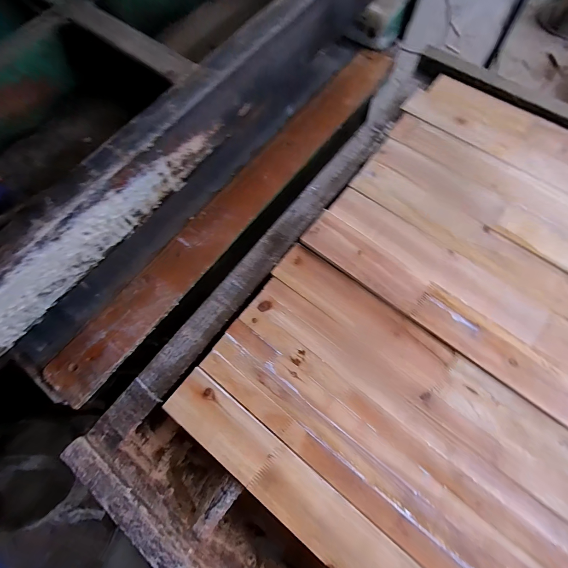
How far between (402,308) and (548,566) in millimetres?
367

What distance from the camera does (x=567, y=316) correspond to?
474mm

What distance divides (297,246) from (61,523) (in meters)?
1.485

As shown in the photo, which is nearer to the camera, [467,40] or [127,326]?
[127,326]

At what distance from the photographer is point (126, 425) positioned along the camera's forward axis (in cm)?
47.3

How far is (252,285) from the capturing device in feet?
1.753

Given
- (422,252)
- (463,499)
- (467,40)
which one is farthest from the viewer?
(467,40)

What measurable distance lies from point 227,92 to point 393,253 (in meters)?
0.379

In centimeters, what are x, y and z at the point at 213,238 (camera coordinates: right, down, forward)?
(-13.9, -9.1, 57.4)

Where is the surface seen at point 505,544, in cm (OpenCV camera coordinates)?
(29.0, 34.1, 38.0)

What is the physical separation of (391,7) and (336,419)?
89.8 centimetres

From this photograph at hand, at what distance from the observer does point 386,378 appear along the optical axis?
0.449 metres

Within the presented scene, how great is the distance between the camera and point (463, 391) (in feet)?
1.452

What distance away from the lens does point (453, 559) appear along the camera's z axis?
0.377m

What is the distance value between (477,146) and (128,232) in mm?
679

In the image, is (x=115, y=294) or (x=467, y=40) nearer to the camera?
(x=115, y=294)

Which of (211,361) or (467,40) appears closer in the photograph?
(211,361)

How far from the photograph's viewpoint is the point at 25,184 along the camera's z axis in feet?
1.585

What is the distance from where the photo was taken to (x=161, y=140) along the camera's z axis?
402 mm

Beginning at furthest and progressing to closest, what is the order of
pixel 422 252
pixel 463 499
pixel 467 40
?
pixel 467 40 > pixel 422 252 > pixel 463 499

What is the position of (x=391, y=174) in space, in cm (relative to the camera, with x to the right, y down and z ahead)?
(21.3, -21.6, 57.0)

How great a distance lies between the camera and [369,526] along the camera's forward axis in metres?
0.393

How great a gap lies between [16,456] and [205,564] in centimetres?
86.9
